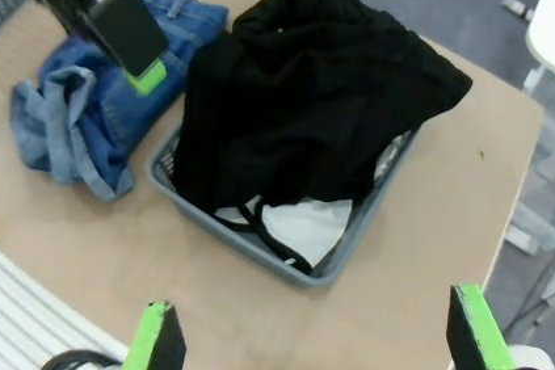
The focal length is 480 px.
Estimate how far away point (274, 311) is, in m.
0.55
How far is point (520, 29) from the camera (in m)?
1.93
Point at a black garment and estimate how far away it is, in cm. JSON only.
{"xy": [298, 99], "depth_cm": 49.4}
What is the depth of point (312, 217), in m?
0.54
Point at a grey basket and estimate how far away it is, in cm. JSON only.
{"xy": [160, 165], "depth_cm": 46.8}
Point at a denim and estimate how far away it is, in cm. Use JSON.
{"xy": [79, 122], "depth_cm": 51.2}
